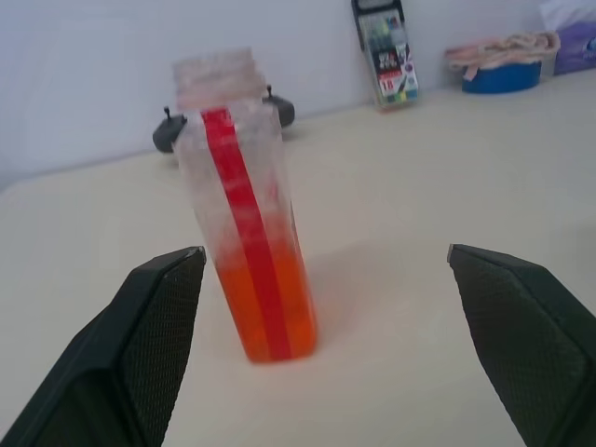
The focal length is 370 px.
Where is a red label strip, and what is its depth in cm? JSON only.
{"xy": [222, 140], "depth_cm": 14.3}
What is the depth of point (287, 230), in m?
0.169
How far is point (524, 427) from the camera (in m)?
0.071
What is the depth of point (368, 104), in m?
0.666
